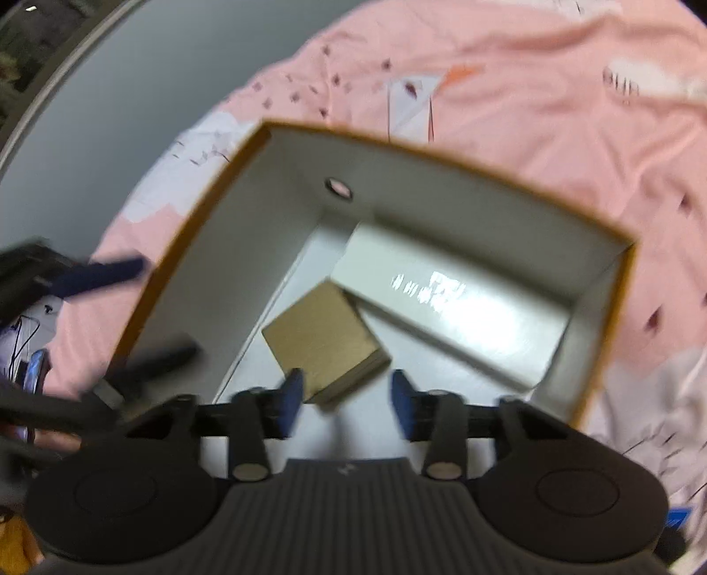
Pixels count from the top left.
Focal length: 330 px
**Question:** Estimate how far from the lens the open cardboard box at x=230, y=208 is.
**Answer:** 18.8 cm

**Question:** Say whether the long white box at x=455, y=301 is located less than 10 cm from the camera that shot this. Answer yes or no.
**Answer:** No

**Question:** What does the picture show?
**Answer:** A black gripper reaches into an open box holding a small gold-brown box and a long white box, on pink patterned fabric.

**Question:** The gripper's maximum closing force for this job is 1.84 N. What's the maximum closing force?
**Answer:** 1.84 N

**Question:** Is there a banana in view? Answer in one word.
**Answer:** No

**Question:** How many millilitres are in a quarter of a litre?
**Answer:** 250 millilitres

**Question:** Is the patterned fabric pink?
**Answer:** Yes, it's mostly pink.

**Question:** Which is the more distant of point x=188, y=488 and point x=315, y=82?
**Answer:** Point x=315, y=82

